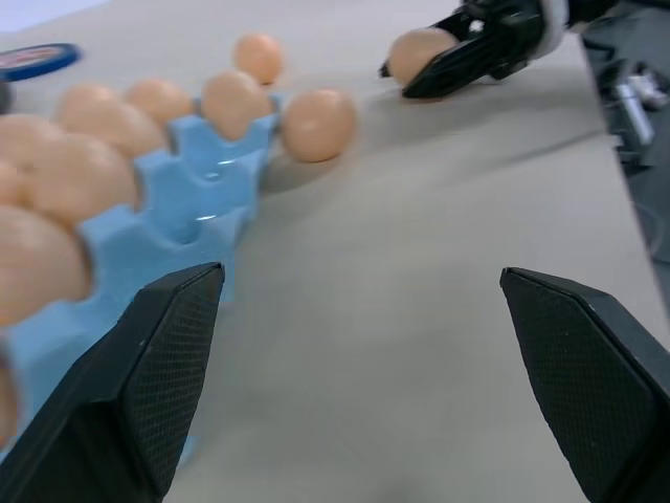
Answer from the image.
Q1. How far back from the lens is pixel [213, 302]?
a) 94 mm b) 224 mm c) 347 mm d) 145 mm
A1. a)

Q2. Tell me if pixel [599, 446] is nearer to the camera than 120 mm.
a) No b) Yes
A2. b)

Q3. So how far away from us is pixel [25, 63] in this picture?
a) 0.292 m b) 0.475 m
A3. b)

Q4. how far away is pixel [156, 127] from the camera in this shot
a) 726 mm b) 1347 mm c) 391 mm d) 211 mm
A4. d)

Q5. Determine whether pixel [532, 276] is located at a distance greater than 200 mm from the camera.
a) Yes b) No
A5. b)

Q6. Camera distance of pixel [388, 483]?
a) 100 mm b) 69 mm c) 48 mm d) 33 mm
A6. a)

